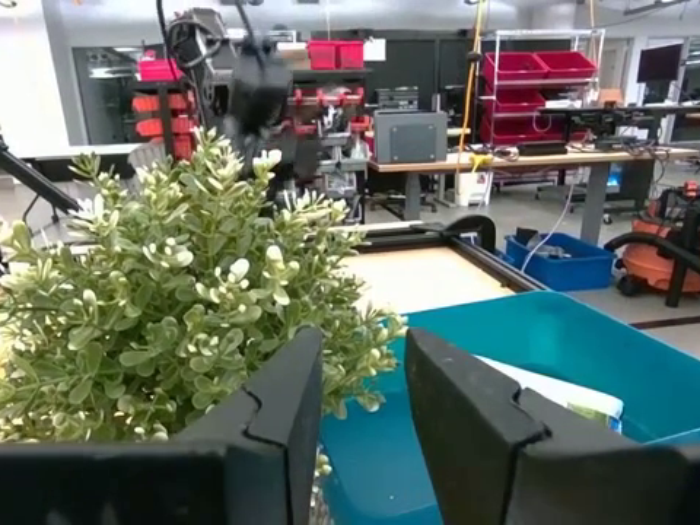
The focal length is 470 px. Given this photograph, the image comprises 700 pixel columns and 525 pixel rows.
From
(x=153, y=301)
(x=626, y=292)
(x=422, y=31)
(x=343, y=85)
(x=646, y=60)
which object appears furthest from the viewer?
(x=422, y=31)

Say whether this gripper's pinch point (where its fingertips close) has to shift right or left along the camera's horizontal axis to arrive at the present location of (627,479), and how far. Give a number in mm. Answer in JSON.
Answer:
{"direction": "right", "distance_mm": 21}

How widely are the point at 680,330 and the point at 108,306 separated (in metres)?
2.468

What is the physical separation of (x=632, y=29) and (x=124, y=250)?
5.141 m

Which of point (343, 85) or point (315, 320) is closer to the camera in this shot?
point (315, 320)

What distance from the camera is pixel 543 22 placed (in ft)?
13.207

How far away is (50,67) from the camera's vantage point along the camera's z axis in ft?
12.941

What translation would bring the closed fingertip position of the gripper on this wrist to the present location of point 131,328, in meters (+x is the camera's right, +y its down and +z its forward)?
(-0.081, 0.005, 0.054)

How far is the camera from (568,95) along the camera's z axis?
122.35 inches

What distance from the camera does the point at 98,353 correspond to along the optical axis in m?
0.156

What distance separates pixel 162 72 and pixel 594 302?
235.5cm

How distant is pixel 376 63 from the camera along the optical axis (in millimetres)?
3664

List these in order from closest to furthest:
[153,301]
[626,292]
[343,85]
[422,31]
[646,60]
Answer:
[153,301], [343,85], [626,292], [646,60], [422,31]

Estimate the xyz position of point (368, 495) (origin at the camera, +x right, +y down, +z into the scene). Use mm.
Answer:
(11, 150, 304)

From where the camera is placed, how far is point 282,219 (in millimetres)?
205

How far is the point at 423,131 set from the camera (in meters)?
2.103

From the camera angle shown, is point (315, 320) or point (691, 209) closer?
point (315, 320)

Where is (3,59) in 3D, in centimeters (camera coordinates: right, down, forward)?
(-299.5, -175.9, 383.9)

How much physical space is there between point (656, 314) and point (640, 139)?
3.827 feet

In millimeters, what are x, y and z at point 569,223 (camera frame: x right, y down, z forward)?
(1374, -243, 3056)

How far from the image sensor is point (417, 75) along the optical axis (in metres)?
3.735

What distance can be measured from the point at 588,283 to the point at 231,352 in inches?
102.03

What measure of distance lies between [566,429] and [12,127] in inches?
201.25

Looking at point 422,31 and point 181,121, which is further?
point 422,31

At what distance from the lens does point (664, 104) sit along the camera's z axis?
313.9cm

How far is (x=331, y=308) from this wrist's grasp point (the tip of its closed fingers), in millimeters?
93

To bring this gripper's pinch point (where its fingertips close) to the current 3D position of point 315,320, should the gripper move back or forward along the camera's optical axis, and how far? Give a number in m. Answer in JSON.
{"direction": "forward", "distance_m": 0.077}
